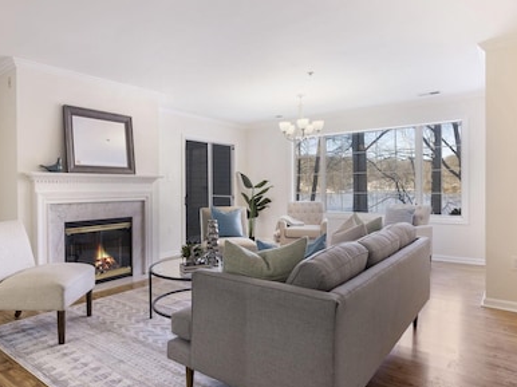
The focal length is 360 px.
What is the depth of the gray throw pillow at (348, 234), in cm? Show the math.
Opposite edges: (330, 242), (366, 229)
Real span ~ 29.2 cm
Apparent span = sqrt((366 - 330)**2 + (242 - 229)**2) = 38 px
Depth = focal length * real span / apparent span = 360 * 29.2 / 38 = 276.6 cm
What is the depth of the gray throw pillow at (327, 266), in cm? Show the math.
Opposite edges: (290, 284), (365, 247)
Real span ~ 38.7 cm
Apparent span = sqrt((365 - 290)**2 + (284 - 247)**2) = 84 px
Depth = focal length * real span / apparent span = 360 * 38.7 / 84 = 165.9 cm
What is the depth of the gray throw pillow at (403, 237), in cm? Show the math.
Opposite edges: (391, 224), (408, 245)
Real span ~ 19.5 cm
Apparent span = sqrt((408 - 391)**2 + (245 - 224)**2) = 27 px
Depth = focal length * real span / apparent span = 360 * 19.5 / 27 = 260.0 cm
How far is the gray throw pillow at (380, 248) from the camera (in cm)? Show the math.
Opposite edges: (396, 235), (366, 267)
Real span ~ 26.3 cm
Apparent span = sqrt((396 - 366)**2 + (267 - 235)**2) = 44 px
Depth = focal length * real span / apparent span = 360 * 26.3 / 44 = 215.2 cm
